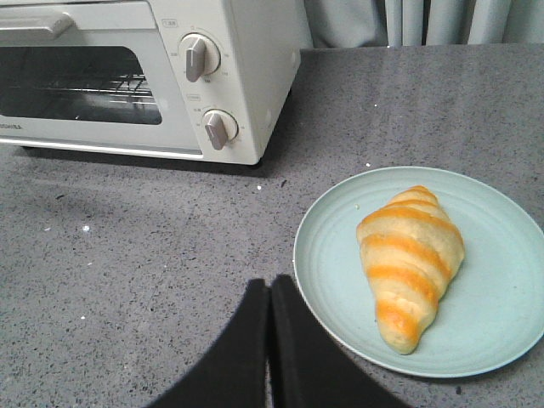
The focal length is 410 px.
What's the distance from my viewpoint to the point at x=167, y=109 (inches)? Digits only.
16.2
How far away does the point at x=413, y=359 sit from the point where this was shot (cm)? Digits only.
29.7
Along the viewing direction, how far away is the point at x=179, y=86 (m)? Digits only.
0.383
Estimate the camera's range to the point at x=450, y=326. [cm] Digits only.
31.3
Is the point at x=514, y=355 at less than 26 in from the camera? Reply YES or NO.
YES.
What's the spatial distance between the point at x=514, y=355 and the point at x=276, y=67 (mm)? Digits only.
338
